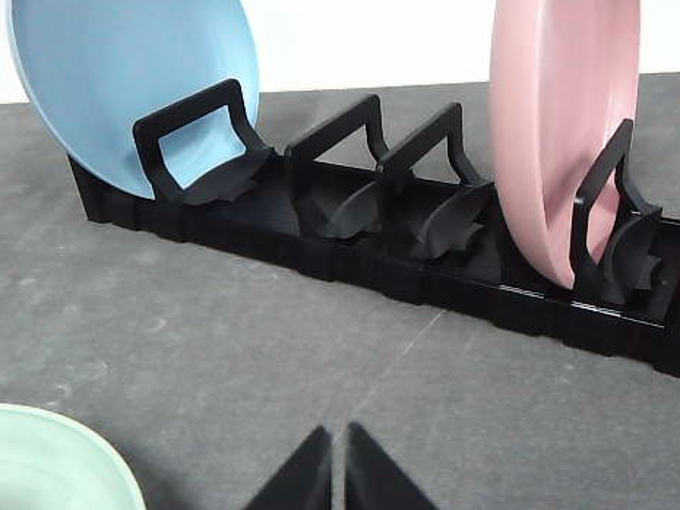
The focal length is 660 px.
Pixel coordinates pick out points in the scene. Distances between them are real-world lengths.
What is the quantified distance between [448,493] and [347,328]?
0.117 metres

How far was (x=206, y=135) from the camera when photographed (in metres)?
0.504

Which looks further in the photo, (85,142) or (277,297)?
(85,142)

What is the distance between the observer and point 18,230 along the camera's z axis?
480 millimetres

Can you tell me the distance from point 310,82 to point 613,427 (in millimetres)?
533

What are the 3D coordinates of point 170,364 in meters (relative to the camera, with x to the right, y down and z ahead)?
(-0.086, 0.056, 0.334)

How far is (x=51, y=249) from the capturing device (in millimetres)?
451

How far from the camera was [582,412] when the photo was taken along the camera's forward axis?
28.5 cm

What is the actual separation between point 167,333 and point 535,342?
193 millimetres

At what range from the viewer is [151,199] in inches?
17.45

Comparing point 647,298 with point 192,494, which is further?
point 647,298

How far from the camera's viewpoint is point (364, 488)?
9.7 cm

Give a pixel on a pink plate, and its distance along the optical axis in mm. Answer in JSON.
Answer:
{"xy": [565, 103], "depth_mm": 364}

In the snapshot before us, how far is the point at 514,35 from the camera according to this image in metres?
0.250

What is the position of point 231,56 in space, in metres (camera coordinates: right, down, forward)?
(-0.084, -0.154, 0.521)

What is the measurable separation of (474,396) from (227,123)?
302 mm

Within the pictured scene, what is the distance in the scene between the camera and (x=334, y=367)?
0.323m

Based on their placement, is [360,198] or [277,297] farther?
[360,198]

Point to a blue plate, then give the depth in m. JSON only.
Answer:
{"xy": [135, 59], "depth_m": 0.471}
